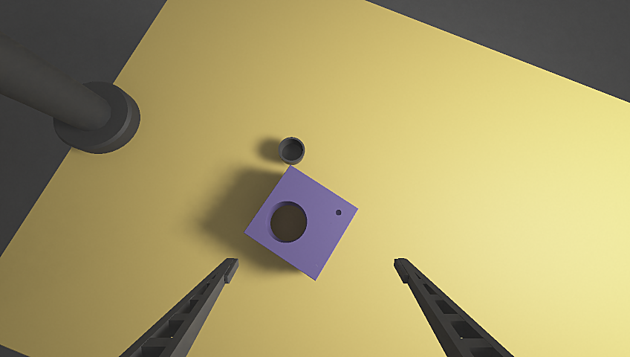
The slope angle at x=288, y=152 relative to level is 0°.
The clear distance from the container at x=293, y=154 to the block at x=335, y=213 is 1 centimeter.
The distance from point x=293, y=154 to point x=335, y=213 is 10 centimeters.
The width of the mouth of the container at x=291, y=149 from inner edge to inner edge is 3 centimeters.
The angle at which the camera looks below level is 78°.
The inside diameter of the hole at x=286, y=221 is 4 centimeters.
